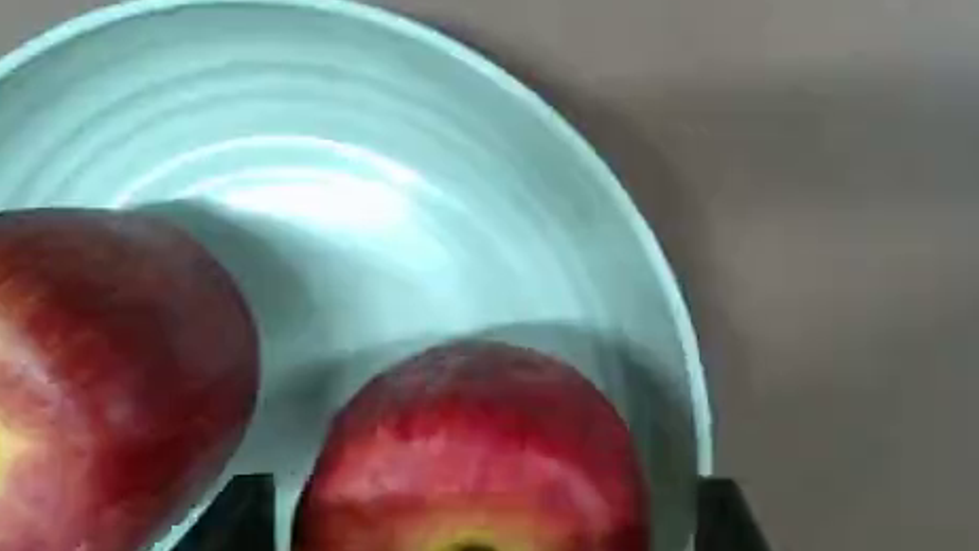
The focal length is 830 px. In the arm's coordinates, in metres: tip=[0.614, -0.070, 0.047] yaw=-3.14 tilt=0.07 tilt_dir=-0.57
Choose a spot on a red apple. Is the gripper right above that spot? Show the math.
Red apple: at (473, 528)
Going straight down, the gripper lands at: (487, 498)
Offset right in the picture ≈ -0.001 m
Offset up in the picture ≈ 0.001 m
Picture right, in the arm's axes = (cos(yaw), sin(yaw)) = (cos(-3.14), sin(-3.14)) = (-1.000, -0.002)
Picture up, in the arm's axes = (-sin(yaw), cos(yaw)) = (0.002, -1.000)
Move = offset right × picture right + offset up × picture up = -0.001 × (-1.000, -0.002) + 0.001 × (0.002, -1.000) = (0.001, -0.001) m
Goal = tip + move = (0.614, -0.070) + (0.001, -0.001) = (0.615, -0.071) m
Distance to move = √(0.001² + (-0.001)²) = 0.001 m
Lined up (within 0.02 m)? 0.001 < 0.02, so yes
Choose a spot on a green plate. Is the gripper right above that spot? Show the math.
Green plate: at (397, 200)
Going straight down, the gripper lands at: (487, 498)
Offset right in the picture ≈ -0.026 m
Offset up in the picture ≈ 0.054 m
Picture right, in the arm's axes = (cos(yaw), sin(yaw)) = (cos(-3.14), sin(-3.14)) = (-1.000, -0.002)
Picture up, in the arm's axes = (-sin(yaw), cos(yaw)) = (0.002, -1.000)
Move = offset right × picture right + offset up × picture up = -0.026 × (-1.000, -0.002) + 0.054 × (0.002, -1.000) = (0.026, -0.054) m
Goal = tip + move = (0.614, -0.070) + (0.026, -0.054) = (0.640, -0.124) m
Distance to move = √(0.026² + (-0.054)²) = 0.060 m
Lined up (within 0.02 m)? 0.060 ≥ 0.02, so no
